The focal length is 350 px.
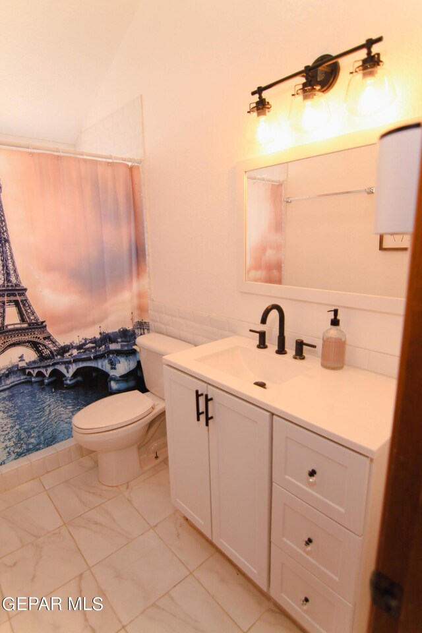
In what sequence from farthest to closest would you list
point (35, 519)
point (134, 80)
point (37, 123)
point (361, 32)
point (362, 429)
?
point (37, 123) → point (134, 80) → point (35, 519) → point (361, 32) → point (362, 429)

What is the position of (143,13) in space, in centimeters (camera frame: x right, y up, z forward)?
(-39, 177, 203)

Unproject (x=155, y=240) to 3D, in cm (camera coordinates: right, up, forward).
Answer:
(-38, 52, 236)

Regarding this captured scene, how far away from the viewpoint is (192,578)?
1.46 metres

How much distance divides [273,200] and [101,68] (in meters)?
1.76

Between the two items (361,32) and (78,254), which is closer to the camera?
(361,32)

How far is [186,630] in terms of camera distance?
1.27m

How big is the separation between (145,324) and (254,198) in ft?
4.11

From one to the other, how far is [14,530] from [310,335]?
1.75 m

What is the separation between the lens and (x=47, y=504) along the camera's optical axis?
191 cm

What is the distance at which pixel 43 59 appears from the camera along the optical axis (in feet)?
7.07

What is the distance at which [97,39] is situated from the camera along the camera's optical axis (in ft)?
7.02

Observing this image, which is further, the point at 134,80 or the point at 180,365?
the point at 134,80

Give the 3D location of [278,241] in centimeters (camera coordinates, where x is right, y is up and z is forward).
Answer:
(30, 34, 155)

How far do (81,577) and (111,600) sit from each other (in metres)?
0.19

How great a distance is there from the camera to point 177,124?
1979mm

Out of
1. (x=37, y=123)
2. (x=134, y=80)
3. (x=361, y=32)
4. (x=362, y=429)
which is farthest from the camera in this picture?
(x=37, y=123)

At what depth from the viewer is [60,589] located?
4.74 feet

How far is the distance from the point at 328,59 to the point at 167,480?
7.04 feet

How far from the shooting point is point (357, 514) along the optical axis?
2.99 feet

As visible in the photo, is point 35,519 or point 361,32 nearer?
point 361,32

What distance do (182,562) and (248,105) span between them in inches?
80.9

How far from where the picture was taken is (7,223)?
1.84m
